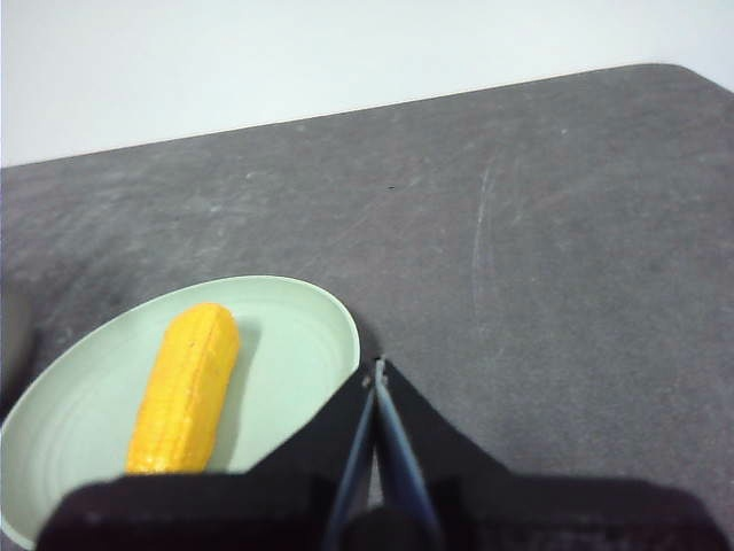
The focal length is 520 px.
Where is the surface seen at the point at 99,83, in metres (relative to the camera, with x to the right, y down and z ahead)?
(-0.406, -0.279, 0.761)

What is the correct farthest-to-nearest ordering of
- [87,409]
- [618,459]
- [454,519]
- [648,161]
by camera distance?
[648,161] > [87,409] > [618,459] > [454,519]

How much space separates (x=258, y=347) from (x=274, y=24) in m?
0.535

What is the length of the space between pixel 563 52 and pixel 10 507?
2.478ft

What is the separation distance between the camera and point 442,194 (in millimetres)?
485

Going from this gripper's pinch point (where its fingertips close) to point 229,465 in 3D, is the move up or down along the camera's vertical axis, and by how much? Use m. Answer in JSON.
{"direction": "down", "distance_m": 0.071}

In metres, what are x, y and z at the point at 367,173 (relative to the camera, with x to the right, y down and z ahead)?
(-0.009, -0.108, 0.557)

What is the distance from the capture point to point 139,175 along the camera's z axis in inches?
27.13

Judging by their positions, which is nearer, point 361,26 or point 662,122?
point 662,122

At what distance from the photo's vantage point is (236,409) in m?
0.295

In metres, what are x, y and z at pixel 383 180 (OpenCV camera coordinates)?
(0.008, -0.097, 0.535)

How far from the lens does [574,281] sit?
342mm

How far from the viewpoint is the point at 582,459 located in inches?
9.27

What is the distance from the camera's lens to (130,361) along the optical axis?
344 mm

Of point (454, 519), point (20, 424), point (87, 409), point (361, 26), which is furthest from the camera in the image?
point (361, 26)

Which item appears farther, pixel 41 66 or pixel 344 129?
pixel 41 66

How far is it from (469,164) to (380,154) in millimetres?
118

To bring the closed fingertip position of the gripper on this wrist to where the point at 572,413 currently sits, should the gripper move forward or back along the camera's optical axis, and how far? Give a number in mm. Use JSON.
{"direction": "forward", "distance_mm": 123}

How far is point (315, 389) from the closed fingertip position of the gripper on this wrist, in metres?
0.171

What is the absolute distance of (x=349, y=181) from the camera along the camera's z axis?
1.800 ft

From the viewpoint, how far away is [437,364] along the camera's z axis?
0.991ft

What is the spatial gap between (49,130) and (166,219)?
1.375 feet

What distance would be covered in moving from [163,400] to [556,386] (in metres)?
0.201

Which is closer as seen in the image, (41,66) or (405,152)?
(405,152)

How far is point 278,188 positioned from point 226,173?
0.104m

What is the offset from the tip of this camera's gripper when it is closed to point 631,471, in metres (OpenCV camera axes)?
(0.112, 0.060, 0.093)

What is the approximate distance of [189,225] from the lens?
1.737ft
